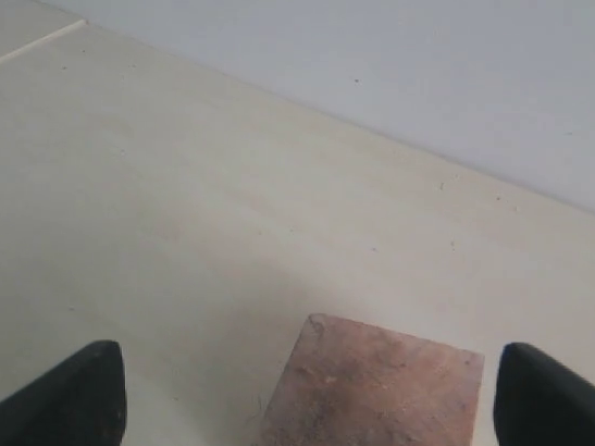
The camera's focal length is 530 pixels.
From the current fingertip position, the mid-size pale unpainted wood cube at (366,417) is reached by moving 0.02 meters to the right, 0.03 meters down and 0.03 meters forward.
